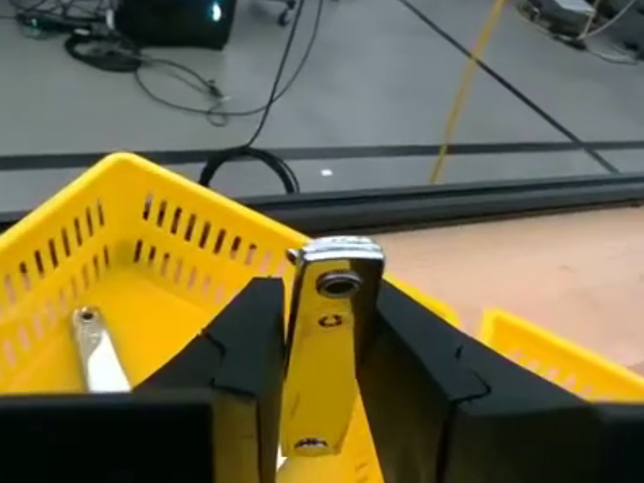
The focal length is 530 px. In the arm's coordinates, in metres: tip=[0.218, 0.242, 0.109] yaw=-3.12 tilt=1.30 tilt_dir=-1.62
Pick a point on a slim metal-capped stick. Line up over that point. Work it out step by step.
Slim metal-capped stick: at (324, 345)
Where the gripper would land: below the image
Offset right in the image ~ -0.002 m
Offset up in the image ~ -0.021 m (as if seen from straight overhead; perspective puts the point's pixel above the landing spot)
Image right, in the arm's axes = (cos(yaw), sin(yaw)) = (cos(-3.12), sin(-3.12)) = (-1.000, -0.022)
Image up, in the arm's axes = (-sin(yaw), cos(yaw)) = (0.022, -1.000)
Move = offset right * image right + offset up * image up = -0.002 * (-1.000, -0.022) + (-0.021) * (0.022, -1.000) = (0.002, 0.021) m
Target = tip + move = (0.218, 0.242) + (0.002, 0.021) = (0.220, 0.263) m
Length of the move = sqrt(0.002**2 + 0.021**2) = 0.021 m
Lined up to begin with (within 0.02 m)? 0.021 >= 0.02, so no
